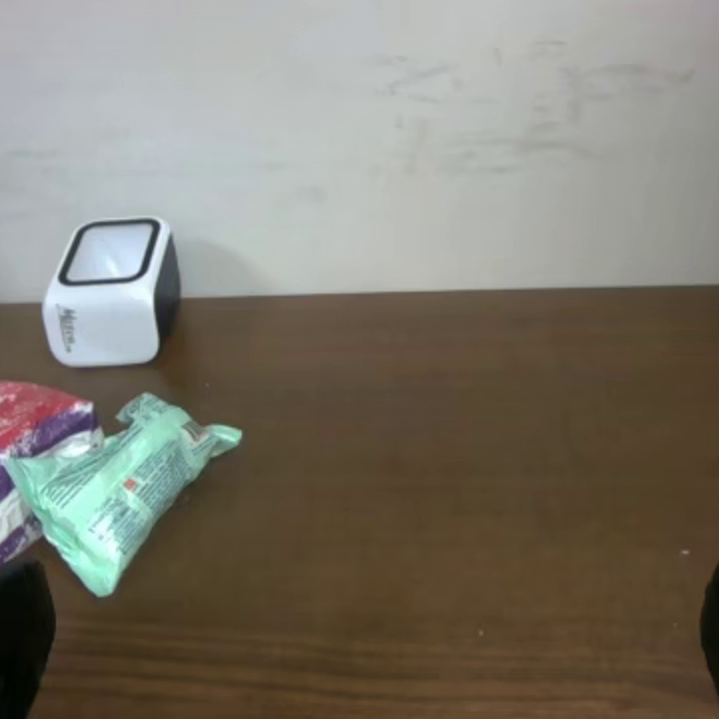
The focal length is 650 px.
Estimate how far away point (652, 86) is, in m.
0.535
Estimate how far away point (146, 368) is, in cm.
53.0
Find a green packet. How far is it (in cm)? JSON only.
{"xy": [98, 492], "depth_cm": 32.1}
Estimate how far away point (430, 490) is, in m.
0.379
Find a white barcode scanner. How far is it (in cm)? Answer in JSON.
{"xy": [110, 302], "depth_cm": 50.7}
